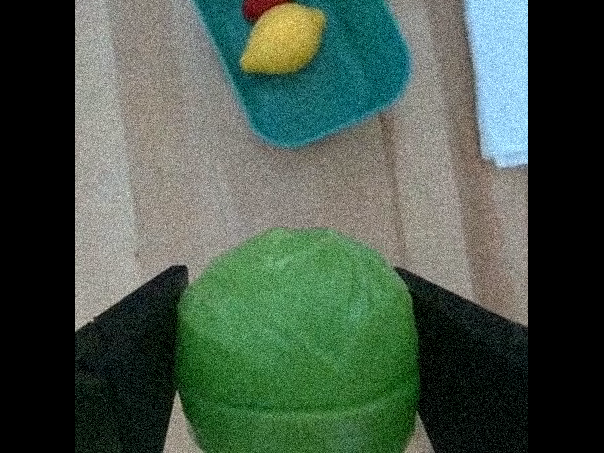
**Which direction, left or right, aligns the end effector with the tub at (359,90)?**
Right

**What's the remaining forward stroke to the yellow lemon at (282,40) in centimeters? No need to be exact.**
20 cm

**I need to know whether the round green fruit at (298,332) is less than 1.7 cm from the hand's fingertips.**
No

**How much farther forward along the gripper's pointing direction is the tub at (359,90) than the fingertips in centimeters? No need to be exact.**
23 cm

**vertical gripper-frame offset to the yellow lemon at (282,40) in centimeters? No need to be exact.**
Up 7 cm

